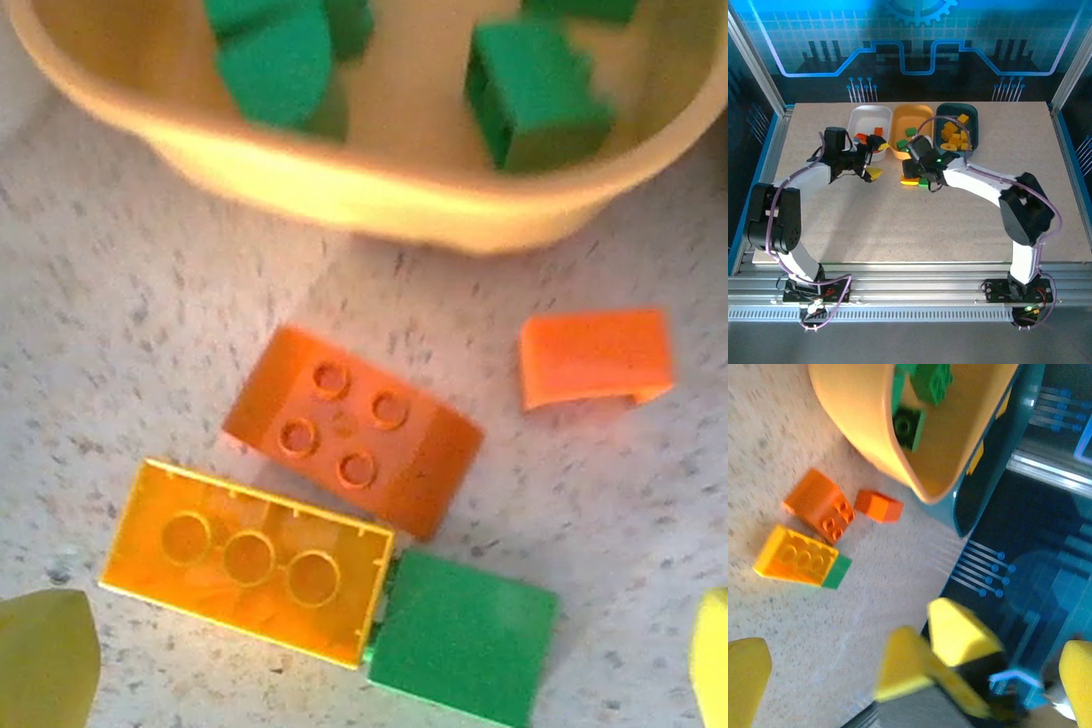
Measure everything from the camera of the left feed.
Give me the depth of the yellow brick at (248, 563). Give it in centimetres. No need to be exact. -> 18 cm
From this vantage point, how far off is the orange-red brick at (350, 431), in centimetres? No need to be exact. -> 18 cm
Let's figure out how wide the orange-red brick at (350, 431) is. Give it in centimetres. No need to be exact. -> 3 cm
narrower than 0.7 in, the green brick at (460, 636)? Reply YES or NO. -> NO
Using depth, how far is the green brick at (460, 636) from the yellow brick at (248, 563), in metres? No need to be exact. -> 0.05 m
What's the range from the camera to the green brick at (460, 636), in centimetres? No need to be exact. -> 17 cm
